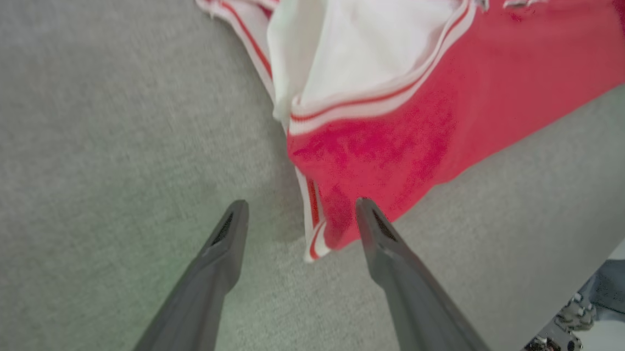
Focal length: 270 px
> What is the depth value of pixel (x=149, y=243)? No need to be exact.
Its depth is about 5 inches.
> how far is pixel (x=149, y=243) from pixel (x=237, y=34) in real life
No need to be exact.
The distance is about 4 inches.
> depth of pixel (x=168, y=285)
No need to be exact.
It's 5 inches away.
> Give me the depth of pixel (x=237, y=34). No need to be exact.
Close to 5 inches.
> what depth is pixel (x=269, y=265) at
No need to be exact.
About 5 inches.
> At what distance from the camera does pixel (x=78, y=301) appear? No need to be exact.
Estimated at 4 inches.
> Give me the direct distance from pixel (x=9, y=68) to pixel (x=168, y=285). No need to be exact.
About 5 inches apart.
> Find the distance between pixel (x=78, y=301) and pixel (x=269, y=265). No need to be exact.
3 inches
